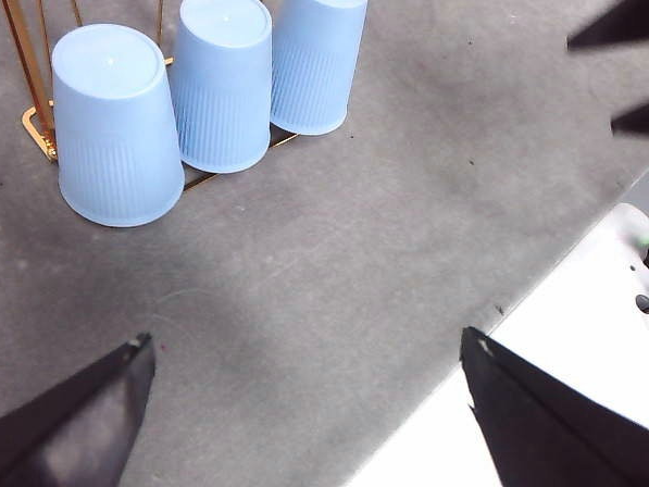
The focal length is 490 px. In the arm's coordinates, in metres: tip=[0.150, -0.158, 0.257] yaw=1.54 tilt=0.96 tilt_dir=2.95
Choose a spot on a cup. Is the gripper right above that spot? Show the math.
Cup: at (121, 169)
Spot straight below the gripper: (230, 473)
Gap right in the picture ≈ -0.085 m
Gap up in the picture ≈ 0.144 m
Picture right, in the arm's axes = (cos(yaw), sin(yaw)) = (cos(1.54), sin(1.54)) = (0.031, 1.000)
Picture up, in the arm's axes = (-sin(yaw), cos(yaw)) = (-1.000, 0.031)
Move = gap right * picture right + gap up * picture up = -0.085 * (0.031, 1.000) + 0.144 * (-1.000, 0.031) = (-0.147, -0.081) m
Goal = tip + move = (0.150, -0.158) + (-0.147, -0.081) = (0.003, -0.239) m
Length of the move = sqrt((-0.147)^2 + (-0.081)^2) = 0.168 m
Lined up (within 0.02 m)? 0.168 >= 0.02, so no
